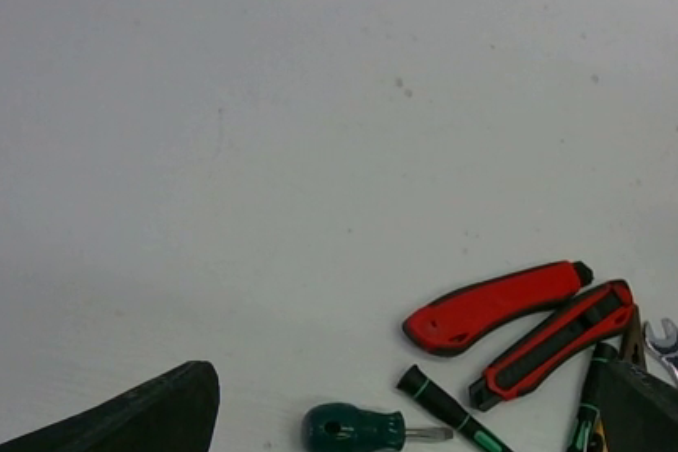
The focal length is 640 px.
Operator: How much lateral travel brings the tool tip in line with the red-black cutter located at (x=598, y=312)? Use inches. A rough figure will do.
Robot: Right by 5 inches
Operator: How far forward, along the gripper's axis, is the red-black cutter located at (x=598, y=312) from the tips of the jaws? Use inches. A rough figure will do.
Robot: Roughly 8 inches
